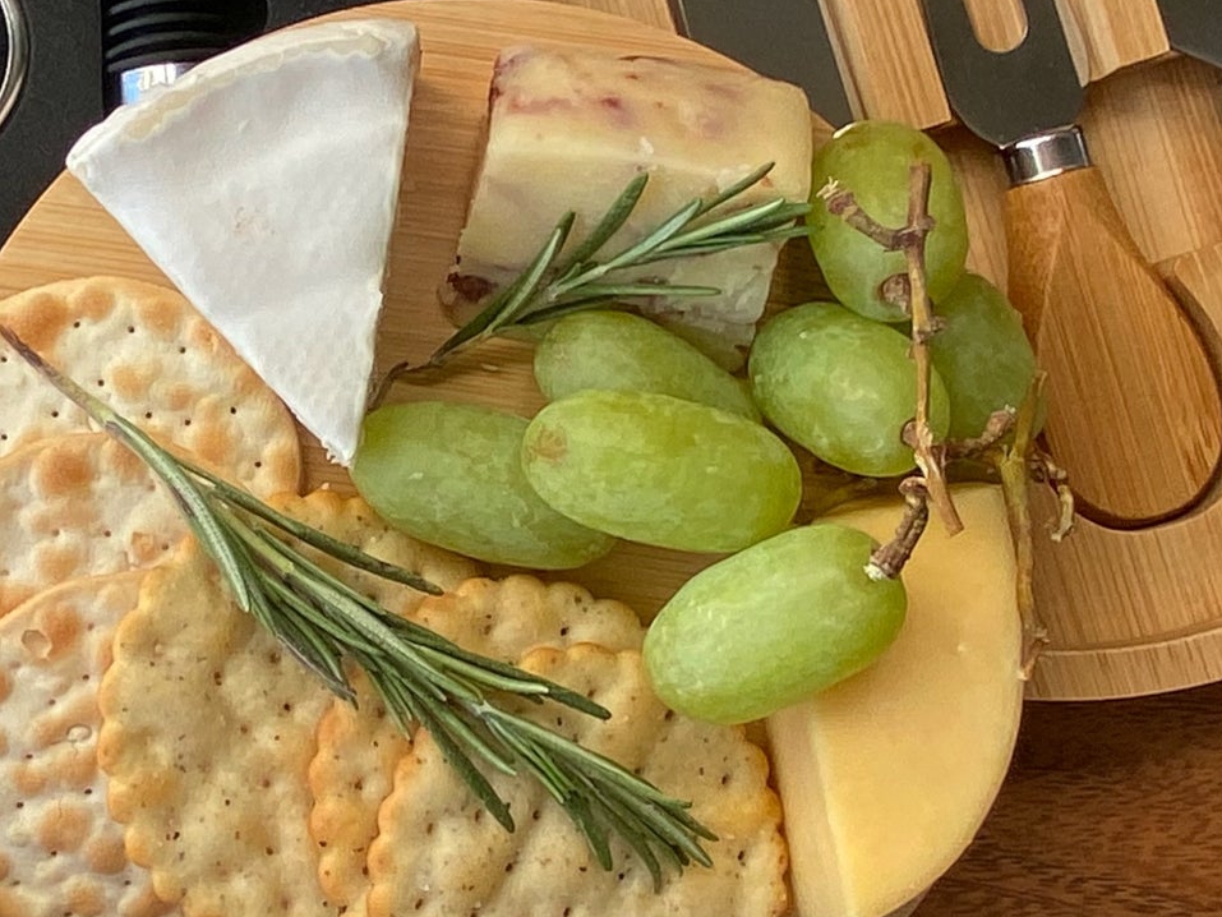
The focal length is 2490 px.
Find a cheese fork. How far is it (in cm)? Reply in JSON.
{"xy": [1061, 206], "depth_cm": 39.4}
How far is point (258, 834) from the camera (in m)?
0.35
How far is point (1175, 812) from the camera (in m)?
0.42
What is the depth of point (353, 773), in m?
0.35
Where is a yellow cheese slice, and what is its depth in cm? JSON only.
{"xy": [905, 729], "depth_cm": 34.7}
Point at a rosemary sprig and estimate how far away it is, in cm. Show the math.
Location: (405, 657)
Opposite edges: (7, 340), (704, 861)
Size in pixels = sqrt((704 - 7)**2 + (861 - 340)**2) = 870 px
True size ~ 11.9 cm
Depth = focal length * true size / size in pixels = 2490 * 11.9 / 870 = 34.1 cm
